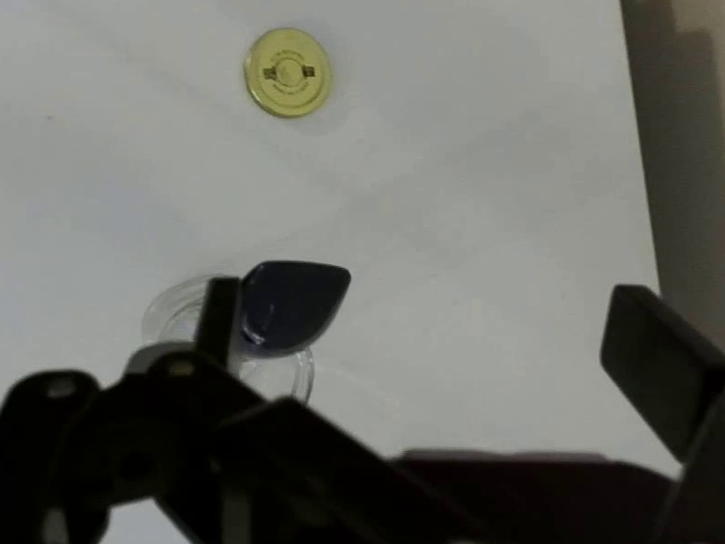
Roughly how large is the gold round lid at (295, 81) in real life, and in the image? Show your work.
Actual size ≈ 6.7 cm
Opposite edges: (256, 41), (319, 105)
Size in the image = √((319 − 256)² + (105 − 41)²) = 90 px
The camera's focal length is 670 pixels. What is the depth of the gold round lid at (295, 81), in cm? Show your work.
Distance from the camera = focal length × actual size ÷ size in the image = 670 × 6.7 ÷ 90 = 49.9 cm
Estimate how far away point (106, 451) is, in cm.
10.9
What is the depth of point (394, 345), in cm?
53.8
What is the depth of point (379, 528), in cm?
7.2
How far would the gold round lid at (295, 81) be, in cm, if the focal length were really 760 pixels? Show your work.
Distance from the camera = focal length × actual size ÷ size in the image = 760 × 6.7 ÷ 90 = 56.6 cm
